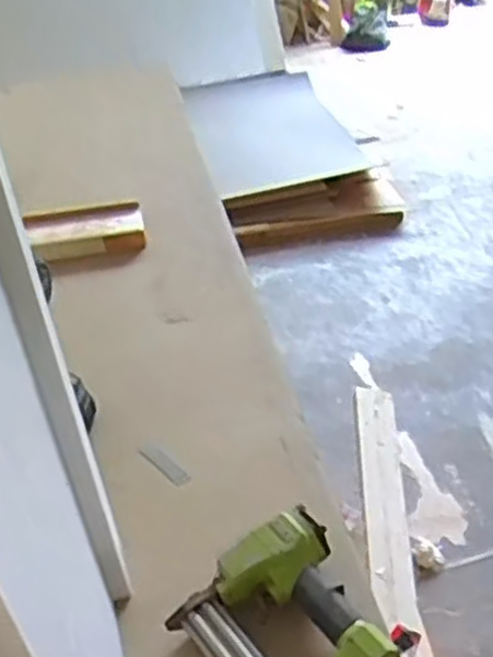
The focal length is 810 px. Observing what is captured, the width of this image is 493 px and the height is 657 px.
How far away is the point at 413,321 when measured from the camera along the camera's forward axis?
96.33 inches

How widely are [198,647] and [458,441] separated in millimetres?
1379

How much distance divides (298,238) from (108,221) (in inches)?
59.29

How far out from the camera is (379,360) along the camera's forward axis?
90.21 inches

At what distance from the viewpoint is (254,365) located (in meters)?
1.087

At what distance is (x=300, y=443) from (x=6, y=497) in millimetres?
384

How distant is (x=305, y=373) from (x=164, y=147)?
2.681 feet

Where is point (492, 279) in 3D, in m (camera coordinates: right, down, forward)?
(0.789, -0.160, 2.590)

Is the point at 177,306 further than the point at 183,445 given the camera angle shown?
Yes

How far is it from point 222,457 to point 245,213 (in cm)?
202.8

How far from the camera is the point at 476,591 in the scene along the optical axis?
1.621m

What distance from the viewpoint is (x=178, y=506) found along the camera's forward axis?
35.33 inches

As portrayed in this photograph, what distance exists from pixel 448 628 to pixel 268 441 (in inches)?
33.36

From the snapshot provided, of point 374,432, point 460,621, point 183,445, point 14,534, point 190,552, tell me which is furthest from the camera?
point 374,432

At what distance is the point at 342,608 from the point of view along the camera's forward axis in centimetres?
70.9

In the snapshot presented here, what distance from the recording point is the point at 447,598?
1.613 metres

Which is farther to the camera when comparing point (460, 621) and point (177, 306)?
point (460, 621)

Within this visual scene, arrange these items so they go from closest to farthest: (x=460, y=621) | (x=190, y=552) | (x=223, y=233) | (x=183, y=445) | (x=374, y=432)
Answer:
1. (x=190, y=552)
2. (x=183, y=445)
3. (x=223, y=233)
4. (x=460, y=621)
5. (x=374, y=432)

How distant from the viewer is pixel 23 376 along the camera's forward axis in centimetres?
62.0

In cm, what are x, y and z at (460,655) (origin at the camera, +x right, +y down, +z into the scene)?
(42.0, 64.2, 150.2)

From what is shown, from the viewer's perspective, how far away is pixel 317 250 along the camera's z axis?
2808 millimetres

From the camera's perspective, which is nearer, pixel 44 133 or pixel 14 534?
pixel 14 534

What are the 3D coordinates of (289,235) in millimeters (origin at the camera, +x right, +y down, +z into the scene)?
(149, -311, 2840)
